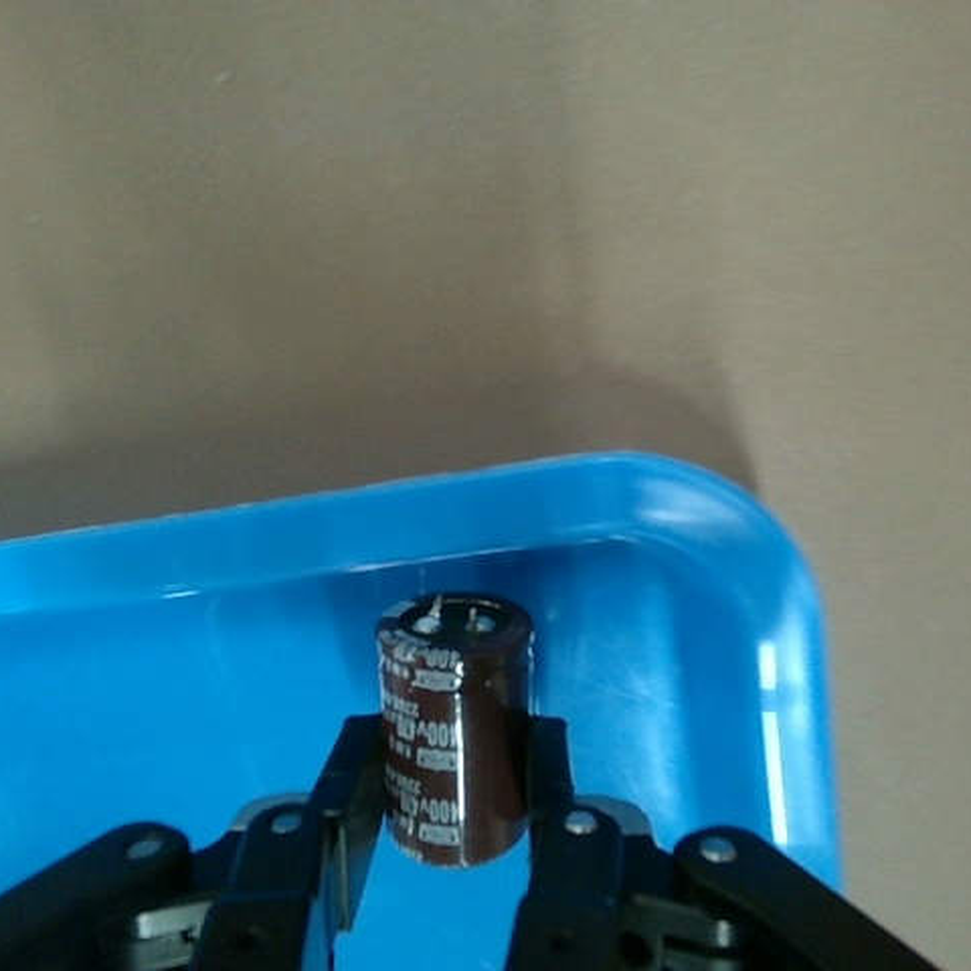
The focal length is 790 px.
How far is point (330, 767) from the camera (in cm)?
13.9
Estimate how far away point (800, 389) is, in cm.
15.7
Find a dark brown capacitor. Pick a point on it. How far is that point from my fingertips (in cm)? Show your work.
Where the fingertips would meet: pixel (452, 790), depth ≈ 16.4 cm
Dark brown capacitor: pixel (456, 690), depth ≈ 13.5 cm
Forward = object depth − fingertip depth = 13.5 − 16.4 = -2.9 cm
Right of the fingertips ≈ 0.2 cm
Down from the fingertips ≈ -2.8 cm
Straight-line distance = √(forward² + right² + down²) = √((-2.9)² + 0.2² + (-2.8)²) = 4.0 cm
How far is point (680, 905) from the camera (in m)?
0.106
